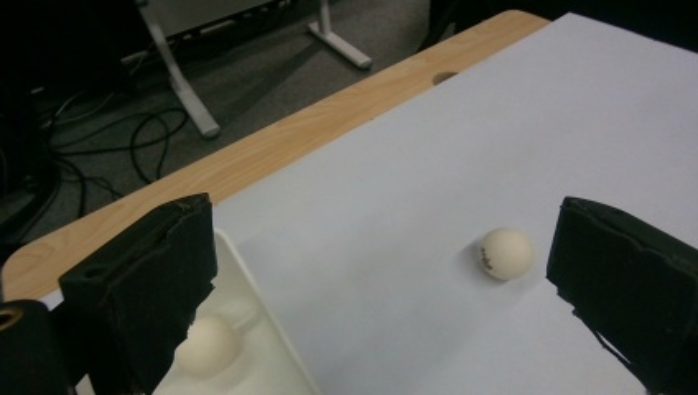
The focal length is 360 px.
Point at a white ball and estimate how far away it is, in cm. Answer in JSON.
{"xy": [504, 250], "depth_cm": 26.0}
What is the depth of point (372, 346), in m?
0.254
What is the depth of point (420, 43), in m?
1.700
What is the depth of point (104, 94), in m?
1.632
